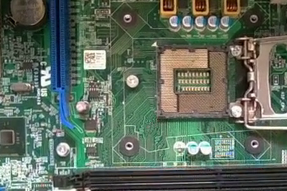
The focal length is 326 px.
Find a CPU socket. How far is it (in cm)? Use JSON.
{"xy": [193, 81], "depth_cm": 19.4}
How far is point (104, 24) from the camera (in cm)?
19.2
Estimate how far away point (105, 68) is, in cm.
19.3
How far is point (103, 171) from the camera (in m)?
0.188
